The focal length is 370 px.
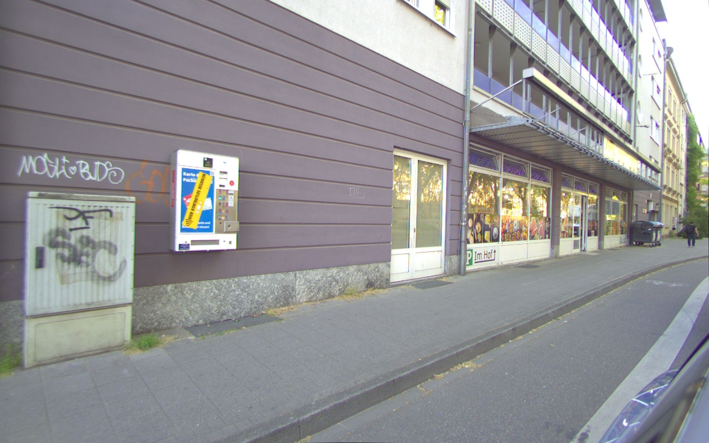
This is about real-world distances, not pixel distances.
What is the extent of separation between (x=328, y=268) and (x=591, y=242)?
48.4 feet

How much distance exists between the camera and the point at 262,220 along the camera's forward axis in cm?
477

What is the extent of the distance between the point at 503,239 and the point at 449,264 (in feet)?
9.48

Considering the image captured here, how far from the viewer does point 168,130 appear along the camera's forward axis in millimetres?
3944

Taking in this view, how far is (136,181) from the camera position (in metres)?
3.75

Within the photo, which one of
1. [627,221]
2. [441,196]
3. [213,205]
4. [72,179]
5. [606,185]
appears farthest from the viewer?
[627,221]

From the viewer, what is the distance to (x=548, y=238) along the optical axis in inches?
482

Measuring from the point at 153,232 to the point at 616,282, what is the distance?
940cm

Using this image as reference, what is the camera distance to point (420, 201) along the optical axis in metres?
7.40

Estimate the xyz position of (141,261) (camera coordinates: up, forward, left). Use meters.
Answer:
(-0.45, 3.80, 2.16)

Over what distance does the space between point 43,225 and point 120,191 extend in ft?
2.53

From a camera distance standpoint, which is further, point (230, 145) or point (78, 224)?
point (230, 145)

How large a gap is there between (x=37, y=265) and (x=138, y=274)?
89 cm

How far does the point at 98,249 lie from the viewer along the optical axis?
10.7 ft

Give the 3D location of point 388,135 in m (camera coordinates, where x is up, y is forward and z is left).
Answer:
(1.38, 6.42, -0.67)

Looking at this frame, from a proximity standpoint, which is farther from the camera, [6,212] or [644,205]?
[644,205]

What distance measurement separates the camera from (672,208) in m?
33.2

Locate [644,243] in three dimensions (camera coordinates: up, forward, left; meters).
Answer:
(-1.46, 21.03, -16.89)

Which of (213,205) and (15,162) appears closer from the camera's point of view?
(15,162)

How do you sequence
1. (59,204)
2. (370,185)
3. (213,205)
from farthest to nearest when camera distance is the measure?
(370,185), (213,205), (59,204)

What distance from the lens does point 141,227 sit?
12.4ft

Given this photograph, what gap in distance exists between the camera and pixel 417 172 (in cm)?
719

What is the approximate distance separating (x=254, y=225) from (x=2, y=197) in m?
2.34
